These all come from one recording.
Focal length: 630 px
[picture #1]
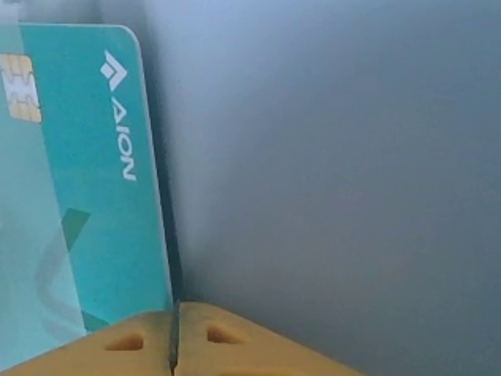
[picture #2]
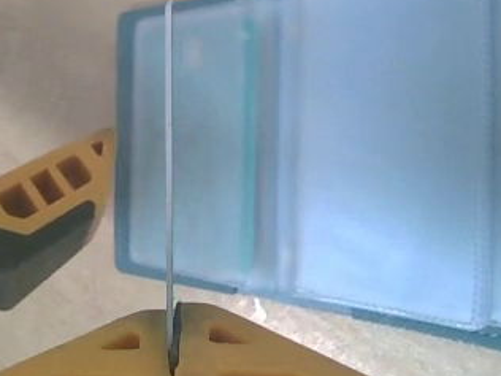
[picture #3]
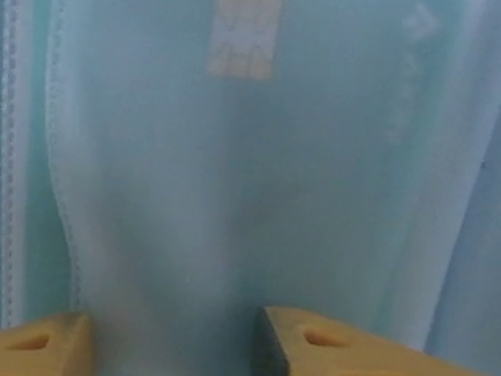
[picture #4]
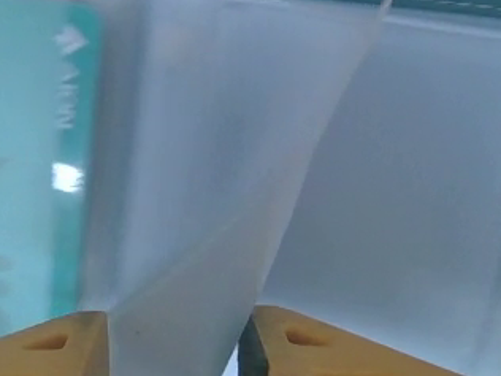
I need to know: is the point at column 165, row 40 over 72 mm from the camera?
yep
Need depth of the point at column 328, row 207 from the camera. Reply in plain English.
Depth: 112 mm.
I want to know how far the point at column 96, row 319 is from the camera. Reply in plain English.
About 88 mm from the camera.
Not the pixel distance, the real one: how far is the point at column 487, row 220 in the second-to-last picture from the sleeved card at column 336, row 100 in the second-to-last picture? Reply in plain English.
Looks like 29 mm.
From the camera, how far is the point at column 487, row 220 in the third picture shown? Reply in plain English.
I'd say 93 mm.
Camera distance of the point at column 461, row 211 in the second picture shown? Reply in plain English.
174 mm.
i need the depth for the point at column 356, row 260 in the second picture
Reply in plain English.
Roughly 191 mm from the viewpoint.
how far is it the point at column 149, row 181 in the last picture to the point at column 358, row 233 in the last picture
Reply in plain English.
About 38 mm.
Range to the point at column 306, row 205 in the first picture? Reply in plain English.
The point at column 306, row 205 in the first picture sits about 88 mm away.
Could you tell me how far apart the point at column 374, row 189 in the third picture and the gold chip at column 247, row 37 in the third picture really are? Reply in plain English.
approx 28 mm
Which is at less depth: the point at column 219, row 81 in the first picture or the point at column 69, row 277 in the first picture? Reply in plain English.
It's the point at column 219, row 81 in the first picture.
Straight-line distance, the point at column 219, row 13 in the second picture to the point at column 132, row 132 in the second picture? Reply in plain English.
It's about 59 mm.
